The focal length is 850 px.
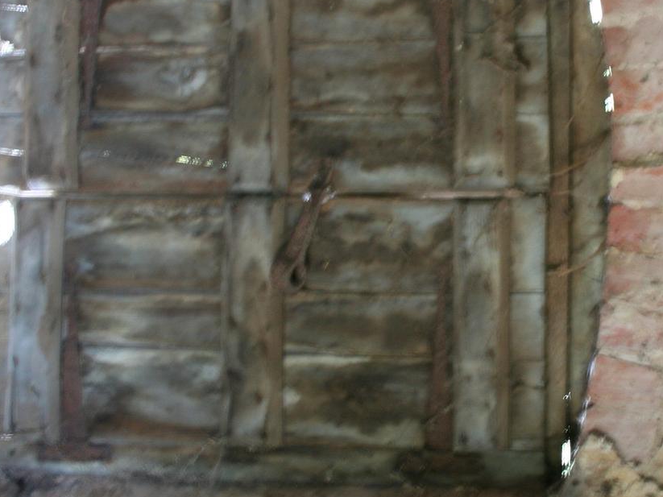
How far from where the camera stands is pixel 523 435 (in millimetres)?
1921

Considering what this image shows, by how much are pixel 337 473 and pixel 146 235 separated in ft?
2.34

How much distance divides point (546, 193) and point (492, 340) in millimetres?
354

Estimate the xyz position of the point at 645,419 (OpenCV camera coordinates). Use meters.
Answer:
(0.63, 0.34, 1.65)

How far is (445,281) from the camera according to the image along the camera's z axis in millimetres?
1937

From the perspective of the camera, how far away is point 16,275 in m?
2.19

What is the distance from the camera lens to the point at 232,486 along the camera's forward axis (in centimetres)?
205

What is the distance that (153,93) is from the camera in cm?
210

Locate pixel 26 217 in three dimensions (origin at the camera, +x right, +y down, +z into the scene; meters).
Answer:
(-0.71, -0.08, 2.19)

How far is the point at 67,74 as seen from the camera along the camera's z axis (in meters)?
2.14

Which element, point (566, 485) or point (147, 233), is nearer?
point (566, 485)

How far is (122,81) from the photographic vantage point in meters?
2.11

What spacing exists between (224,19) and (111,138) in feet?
1.28

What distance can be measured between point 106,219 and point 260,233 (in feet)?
1.25

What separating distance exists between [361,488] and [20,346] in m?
0.88

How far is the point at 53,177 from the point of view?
84.7 inches

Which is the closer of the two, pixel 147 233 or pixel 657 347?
pixel 657 347

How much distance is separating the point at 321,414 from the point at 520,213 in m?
0.65

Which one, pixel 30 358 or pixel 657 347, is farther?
pixel 30 358

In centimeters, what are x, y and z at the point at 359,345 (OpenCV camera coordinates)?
(7, 22, 199)

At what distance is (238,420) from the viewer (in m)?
2.06
